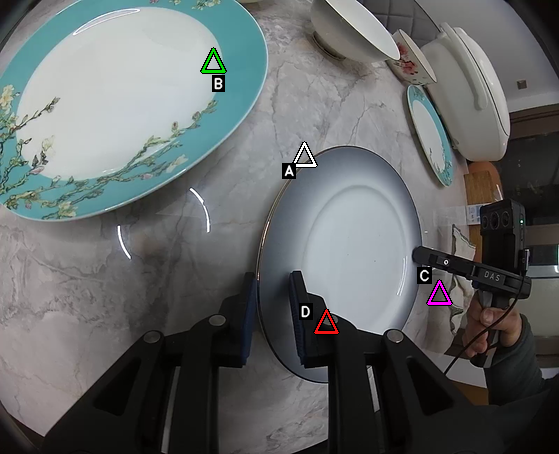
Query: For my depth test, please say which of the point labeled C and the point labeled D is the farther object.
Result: The point labeled C lies farther out.
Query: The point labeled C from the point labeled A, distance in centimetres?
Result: Close to 33.6 cm.
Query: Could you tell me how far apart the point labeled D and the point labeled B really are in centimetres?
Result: approx 18.1 cm
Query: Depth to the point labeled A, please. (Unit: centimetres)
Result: It's roughly 15.8 cm from the lens.
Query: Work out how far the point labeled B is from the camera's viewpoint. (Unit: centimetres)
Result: Close to 12.2 cm.
